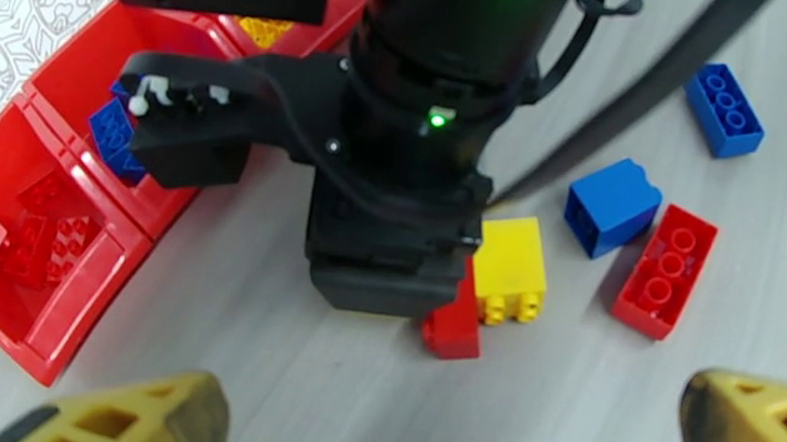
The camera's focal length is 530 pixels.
If this picture were rotated 180 degrees, would the long blue brick at column 723, row 110 end up to the left or right of the yellow brick at column 511, row 267?
left

Is pulling the long blue brick at column 723, row 110 to the left in the photo a way to move it away from the red brick at column 454, row 322?
no

Suppose the blue block at column 612, row 205 and the red brick at column 454, row 322 trade spots. Would the blue block at column 612, row 205 then be the one farther right in the image?
no

